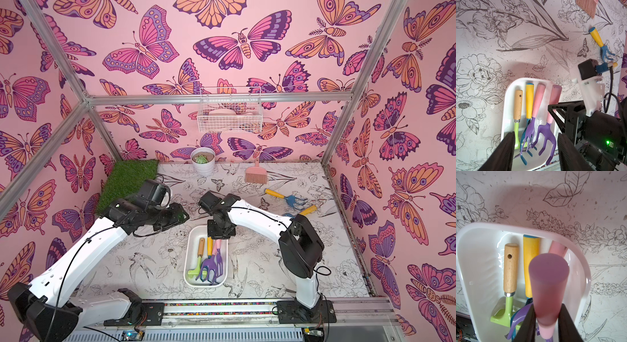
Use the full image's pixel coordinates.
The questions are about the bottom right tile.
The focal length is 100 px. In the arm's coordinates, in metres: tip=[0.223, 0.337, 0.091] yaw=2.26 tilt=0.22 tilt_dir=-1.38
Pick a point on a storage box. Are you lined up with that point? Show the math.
Storage box: pixel (457, 254)
Where the gripper would land: (547, 309)
Offset right in the image ~ -0.116 m
Offset up in the image ~ 0.040 m
Image right, in the arm's axes = (cos(yaw), sin(yaw)) = (cos(2.26), sin(2.26)) = (-0.636, 0.772)
Image up, in the arm's axes = (-sin(yaw), cos(yaw)) = (-0.772, -0.636)
Move = offset right * image right + offset up * image up = -0.116 * (-0.636, 0.772) + 0.040 * (-0.772, -0.636) = (0.043, -0.115) m
Target = tip + move = (0.223, 0.337) + (0.043, -0.115) = (0.266, 0.222) m
Length of the move = sqrt(0.043**2 + (-0.115)**2) = 0.123 m
Lined up (within 0.02 m)? 0.123 >= 0.02, so no
